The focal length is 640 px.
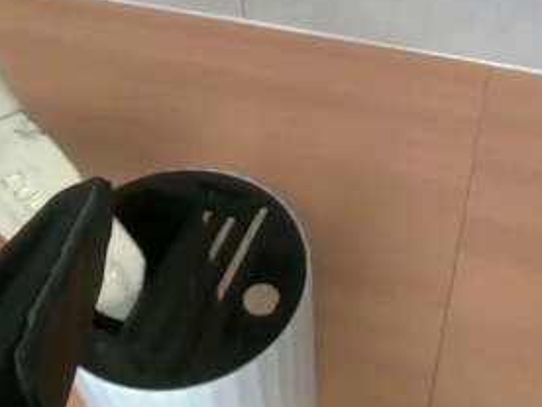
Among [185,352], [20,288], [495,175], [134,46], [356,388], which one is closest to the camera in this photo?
[20,288]

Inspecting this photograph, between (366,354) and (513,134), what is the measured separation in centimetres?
32.7

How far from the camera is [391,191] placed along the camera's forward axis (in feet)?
2.167

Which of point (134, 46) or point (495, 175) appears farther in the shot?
point (134, 46)

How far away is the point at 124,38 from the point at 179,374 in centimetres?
63.1

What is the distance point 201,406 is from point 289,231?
11.0 centimetres

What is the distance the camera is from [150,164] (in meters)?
0.701

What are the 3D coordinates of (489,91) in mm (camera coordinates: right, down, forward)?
(260, -133, 745)

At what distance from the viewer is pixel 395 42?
78.1 centimetres

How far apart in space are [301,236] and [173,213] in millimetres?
81

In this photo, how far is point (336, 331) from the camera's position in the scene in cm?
55.6

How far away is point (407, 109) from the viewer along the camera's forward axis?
745 millimetres

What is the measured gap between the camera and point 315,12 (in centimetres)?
79.4

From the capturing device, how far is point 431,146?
0.703 meters

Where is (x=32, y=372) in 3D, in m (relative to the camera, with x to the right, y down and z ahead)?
(-0.034, 0.024, 0.093)

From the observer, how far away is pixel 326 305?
1.878 ft

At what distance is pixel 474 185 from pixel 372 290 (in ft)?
0.566

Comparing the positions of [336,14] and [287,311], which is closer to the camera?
[287,311]

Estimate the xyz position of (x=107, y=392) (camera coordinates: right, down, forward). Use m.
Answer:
(-0.083, 0.097, 0.331)

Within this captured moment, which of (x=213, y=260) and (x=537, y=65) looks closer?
(x=213, y=260)

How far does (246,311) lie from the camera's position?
13.77 inches

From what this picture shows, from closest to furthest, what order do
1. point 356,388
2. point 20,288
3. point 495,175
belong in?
point 20,288
point 356,388
point 495,175

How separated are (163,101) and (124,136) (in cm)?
7.3
